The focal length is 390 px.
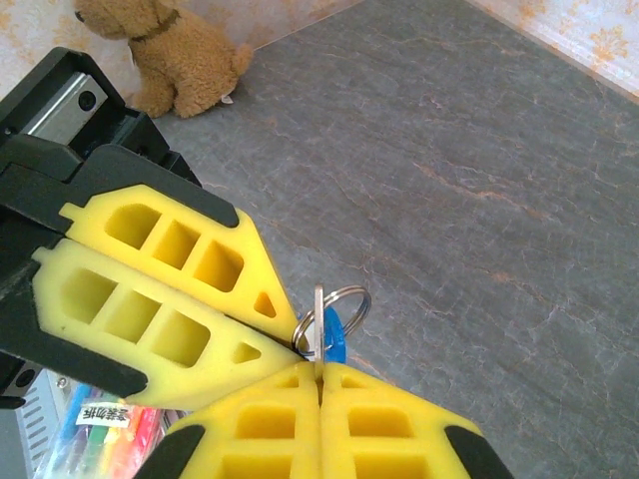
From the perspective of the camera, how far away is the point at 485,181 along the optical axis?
497 mm

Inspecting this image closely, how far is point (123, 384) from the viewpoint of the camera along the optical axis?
85 mm

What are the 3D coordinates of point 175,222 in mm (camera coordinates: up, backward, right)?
(4, -98, -37)

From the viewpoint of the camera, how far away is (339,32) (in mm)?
678

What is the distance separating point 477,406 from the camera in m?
0.37

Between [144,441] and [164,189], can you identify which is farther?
[144,441]

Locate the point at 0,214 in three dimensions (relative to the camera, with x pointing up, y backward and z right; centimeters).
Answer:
(0.5, -9.5, -7.9)

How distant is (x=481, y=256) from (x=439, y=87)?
288mm

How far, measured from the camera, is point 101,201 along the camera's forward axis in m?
0.10

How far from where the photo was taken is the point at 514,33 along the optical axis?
2.097 feet

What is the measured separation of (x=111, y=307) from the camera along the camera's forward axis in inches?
3.49

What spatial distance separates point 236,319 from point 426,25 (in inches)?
28.33

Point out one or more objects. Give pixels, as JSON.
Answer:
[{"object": "key", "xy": [319, 322]}, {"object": "small blue tag", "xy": [334, 335]}]

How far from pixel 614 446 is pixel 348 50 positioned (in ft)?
2.05

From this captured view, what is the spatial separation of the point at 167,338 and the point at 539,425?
1.264ft

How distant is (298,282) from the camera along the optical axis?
0.45 meters

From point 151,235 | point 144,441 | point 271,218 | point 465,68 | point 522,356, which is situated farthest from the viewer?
point 465,68

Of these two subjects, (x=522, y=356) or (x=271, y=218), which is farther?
(x=271, y=218)
